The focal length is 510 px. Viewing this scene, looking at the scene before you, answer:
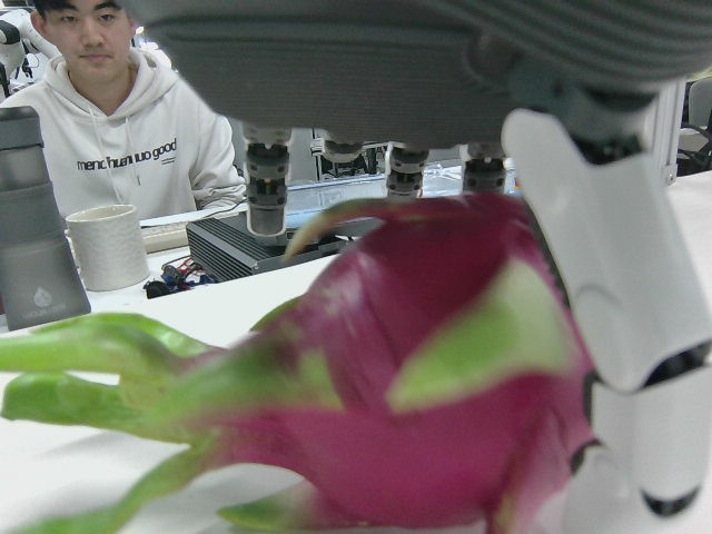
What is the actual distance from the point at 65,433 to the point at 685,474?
0.254m

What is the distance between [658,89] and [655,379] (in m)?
0.041

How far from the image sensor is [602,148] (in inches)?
2.83

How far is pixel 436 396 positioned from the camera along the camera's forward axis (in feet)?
0.362

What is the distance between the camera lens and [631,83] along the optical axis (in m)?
0.068

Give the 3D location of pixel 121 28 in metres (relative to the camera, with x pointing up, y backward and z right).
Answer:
(0.477, -1.036, -0.477)

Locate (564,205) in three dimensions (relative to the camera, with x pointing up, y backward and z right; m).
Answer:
(0.009, -0.077, 0.031)

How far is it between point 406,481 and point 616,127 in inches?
3.51

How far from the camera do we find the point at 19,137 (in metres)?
0.492

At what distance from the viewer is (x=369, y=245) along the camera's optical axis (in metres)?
0.118

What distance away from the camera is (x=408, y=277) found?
112mm

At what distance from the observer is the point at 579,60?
66 mm

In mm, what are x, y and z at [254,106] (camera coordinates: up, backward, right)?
(29, -94, -19)

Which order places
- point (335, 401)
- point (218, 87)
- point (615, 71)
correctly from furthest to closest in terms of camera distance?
point (335, 401)
point (218, 87)
point (615, 71)

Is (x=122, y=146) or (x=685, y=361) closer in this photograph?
(x=685, y=361)

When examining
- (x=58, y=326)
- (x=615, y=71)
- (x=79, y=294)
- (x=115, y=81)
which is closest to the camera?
(x=615, y=71)

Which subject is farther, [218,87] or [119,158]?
[119,158]

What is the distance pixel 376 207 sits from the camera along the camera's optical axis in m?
0.126

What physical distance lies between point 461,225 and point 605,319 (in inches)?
1.74

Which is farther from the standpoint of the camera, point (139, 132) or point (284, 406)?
point (139, 132)

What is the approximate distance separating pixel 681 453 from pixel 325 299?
72 mm

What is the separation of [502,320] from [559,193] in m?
0.039

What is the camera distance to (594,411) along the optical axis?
3.34 inches
